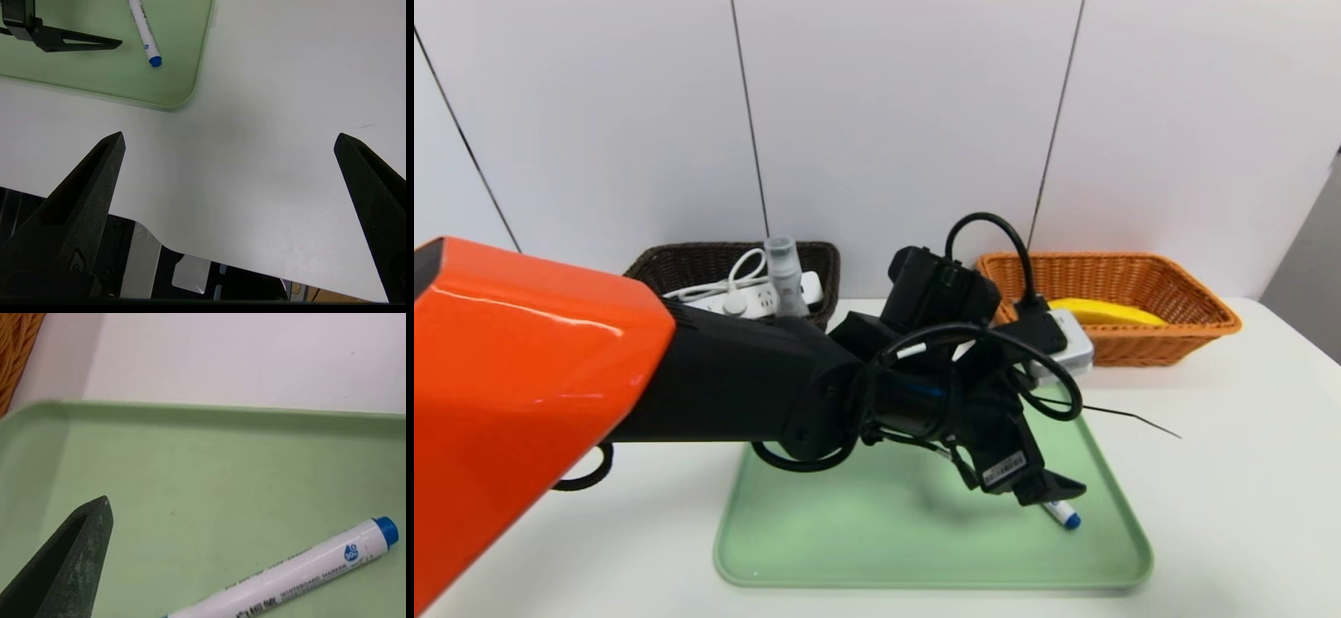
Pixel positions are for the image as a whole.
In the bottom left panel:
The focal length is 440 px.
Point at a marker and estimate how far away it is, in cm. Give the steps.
Location: (244, 600)
Endpoints: (237, 583), (253, 617)
Span in pixels = sqrt((253 - 237)^2 + (617 - 583)^2) = 38 px
True span ≈ 1.6 cm
Depth = focal length * true span / span in pixels = 440 * 1.6 / 38 = 18.5 cm
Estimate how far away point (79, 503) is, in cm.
23.2
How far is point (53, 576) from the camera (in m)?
0.09
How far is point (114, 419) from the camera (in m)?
0.24
